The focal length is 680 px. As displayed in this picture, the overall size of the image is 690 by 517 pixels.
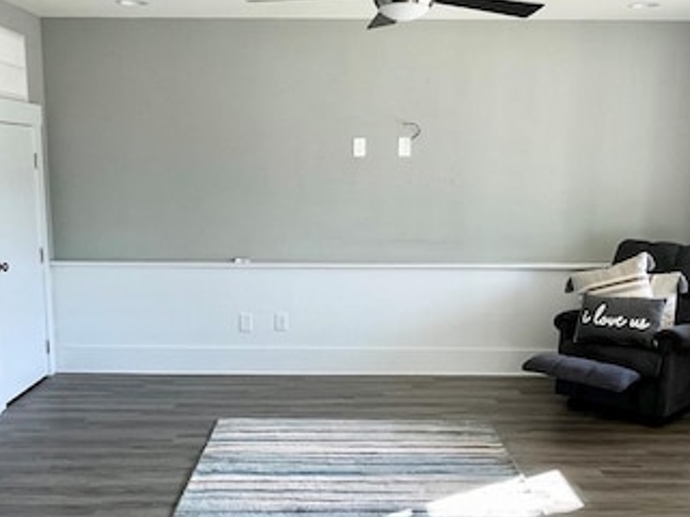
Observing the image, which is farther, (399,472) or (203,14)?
(203,14)

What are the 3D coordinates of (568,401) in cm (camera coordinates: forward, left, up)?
(442, -146, -94)

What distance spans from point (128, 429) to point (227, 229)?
1680mm

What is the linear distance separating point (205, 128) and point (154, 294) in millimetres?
1257

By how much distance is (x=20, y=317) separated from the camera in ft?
14.7

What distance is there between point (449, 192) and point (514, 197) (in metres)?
0.47

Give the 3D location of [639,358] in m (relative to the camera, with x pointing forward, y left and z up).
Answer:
(4.05, -1.75, -0.60)

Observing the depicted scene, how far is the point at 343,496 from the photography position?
3.10 m

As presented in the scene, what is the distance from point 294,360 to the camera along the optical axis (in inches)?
198

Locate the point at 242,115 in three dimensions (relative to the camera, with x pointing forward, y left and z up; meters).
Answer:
(4.92, 0.73, 1.01)

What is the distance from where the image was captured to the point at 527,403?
174 inches

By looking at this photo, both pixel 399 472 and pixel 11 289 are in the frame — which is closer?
pixel 399 472

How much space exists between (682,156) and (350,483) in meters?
3.46

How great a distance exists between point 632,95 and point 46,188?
422 centimetres

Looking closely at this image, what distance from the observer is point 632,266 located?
14.4ft

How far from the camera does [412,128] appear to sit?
4.95 m

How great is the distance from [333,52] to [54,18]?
76.6 inches

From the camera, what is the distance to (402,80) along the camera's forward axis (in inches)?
193

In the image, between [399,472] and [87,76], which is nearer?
[399,472]

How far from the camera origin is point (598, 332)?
166 inches

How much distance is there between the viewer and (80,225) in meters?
5.00
